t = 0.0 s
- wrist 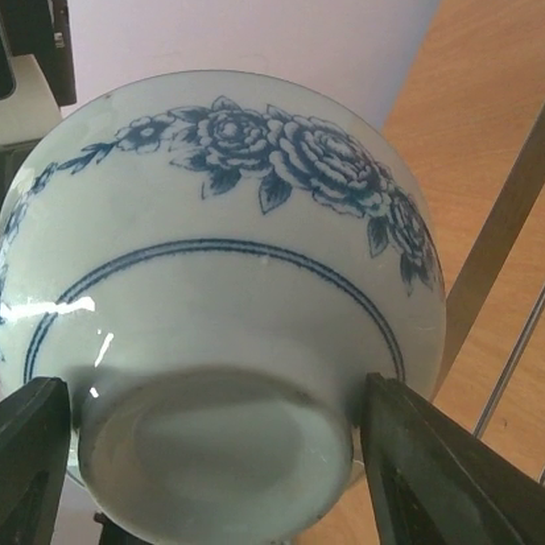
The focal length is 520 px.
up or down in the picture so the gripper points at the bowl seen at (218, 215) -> Head up to aim at the bowl seen at (218, 215).
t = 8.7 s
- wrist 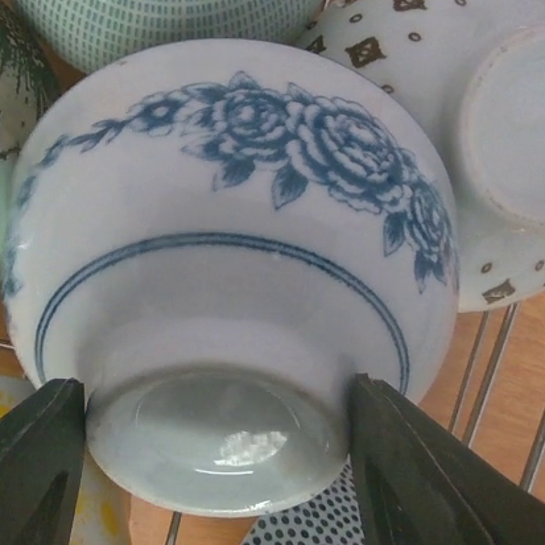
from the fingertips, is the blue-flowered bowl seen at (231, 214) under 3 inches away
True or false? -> true
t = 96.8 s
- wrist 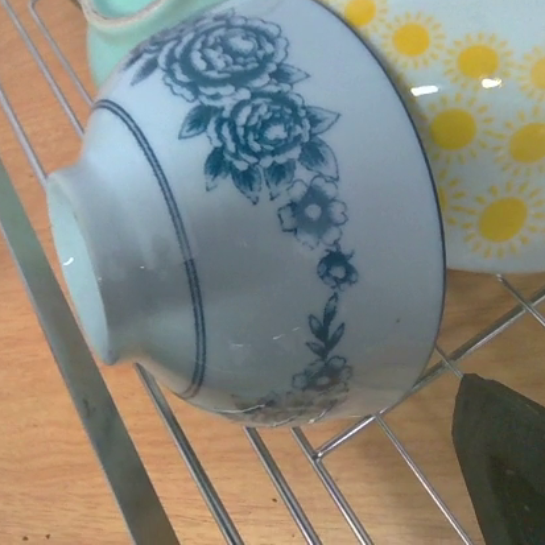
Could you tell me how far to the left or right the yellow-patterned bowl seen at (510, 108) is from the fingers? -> It comes to 2.2 inches to the right.
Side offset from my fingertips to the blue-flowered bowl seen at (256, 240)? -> For the blue-flowered bowl seen at (256, 240): 0.3 inches to the right.
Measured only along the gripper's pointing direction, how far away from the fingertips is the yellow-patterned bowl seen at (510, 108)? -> Around 1.1 inches to go.
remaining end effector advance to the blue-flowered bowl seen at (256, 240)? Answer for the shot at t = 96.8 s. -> 0.5 inches in the pointing direction.
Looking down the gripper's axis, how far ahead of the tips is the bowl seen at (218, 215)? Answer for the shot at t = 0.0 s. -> Roughly 0.4 inches.
